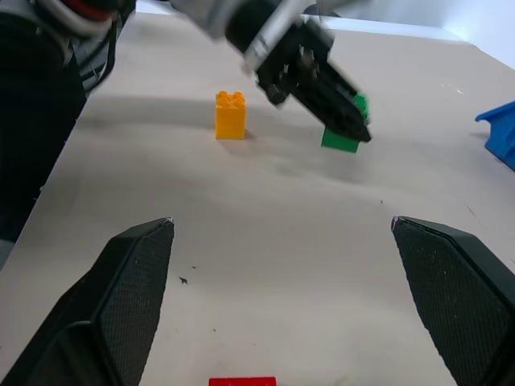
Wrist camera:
The width of the yellow-orange cube is 2.9 centimeters.
End to end, the yellow-orange cube spans about 4.4 centimeters.
From the lens, the yellow-orange cube is about 31.6 centimeters away.
